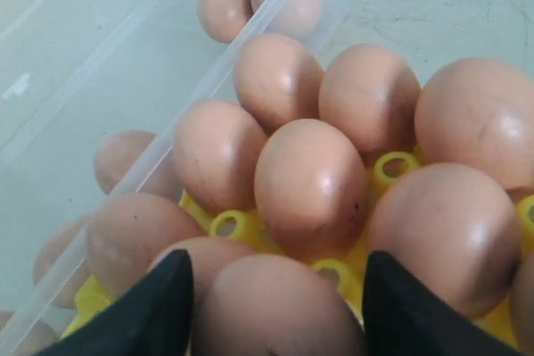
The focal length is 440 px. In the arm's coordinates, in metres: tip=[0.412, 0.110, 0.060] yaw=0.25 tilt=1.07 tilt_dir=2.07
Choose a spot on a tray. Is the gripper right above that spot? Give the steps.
Tray: pixel (227, 226)
Where the gripper would land: (281, 281)
Error right in the image ≈ -0.032 m
Error up in the image ≈ 0.036 m
Image right, in the arm's axes = (cos(yaw), sin(yaw)) = (cos(0.25), sin(0.25)) = (0.969, 0.247)
Image up, in the arm's axes = (-sin(yaw), cos(yaw)) = (-0.247, 0.969)
Move = error right × image right + error up × image up = -0.032 × (0.969, 0.247) + 0.036 × (-0.247, 0.969) = (-0.040, 0.027) m
Goal = tip + move = (0.412, 0.110) + (-0.040, 0.027) = (0.372, 0.137) m
Length of the move = √((-0.040)² + 0.027²) = 0.048 m
Lined up (within 0.02 m)? 0.048 ≥ 0.02, so no
